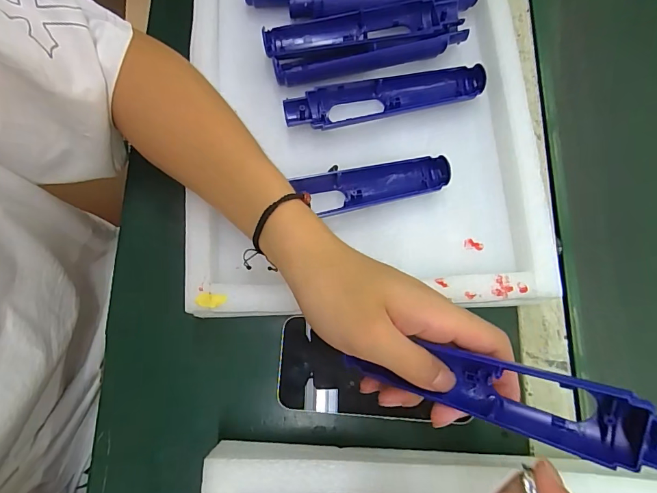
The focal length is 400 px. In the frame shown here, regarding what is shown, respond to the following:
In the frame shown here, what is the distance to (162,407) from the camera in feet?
1.059

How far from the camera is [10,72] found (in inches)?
9.41

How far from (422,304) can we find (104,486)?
0.291m

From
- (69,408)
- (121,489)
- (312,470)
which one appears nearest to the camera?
(312,470)

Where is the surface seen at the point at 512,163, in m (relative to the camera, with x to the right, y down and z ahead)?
(0.157, -0.071, 0.350)

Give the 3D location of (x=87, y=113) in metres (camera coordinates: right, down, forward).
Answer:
(-0.176, -0.097, 0.285)

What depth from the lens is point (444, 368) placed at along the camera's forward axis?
0.242 metres

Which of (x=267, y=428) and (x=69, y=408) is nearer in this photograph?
(x=267, y=428)

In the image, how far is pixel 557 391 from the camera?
46.6 cm

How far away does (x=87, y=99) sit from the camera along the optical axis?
10.90 inches

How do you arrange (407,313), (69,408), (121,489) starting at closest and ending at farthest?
(407,313) < (121,489) < (69,408)

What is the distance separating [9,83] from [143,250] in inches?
6.09

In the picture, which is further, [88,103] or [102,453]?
[102,453]

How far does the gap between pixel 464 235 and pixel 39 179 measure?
0.353 metres

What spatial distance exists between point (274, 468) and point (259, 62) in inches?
14.61

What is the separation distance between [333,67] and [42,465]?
0.498 metres

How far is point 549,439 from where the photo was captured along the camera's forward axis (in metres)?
0.216

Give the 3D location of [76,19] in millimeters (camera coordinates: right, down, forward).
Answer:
(-173, -156, 269)

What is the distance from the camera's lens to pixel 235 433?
12.37 inches

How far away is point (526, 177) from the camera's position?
34.6 cm

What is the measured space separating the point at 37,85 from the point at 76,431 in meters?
0.379

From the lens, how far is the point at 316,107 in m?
0.351

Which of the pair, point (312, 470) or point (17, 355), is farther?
point (17, 355)
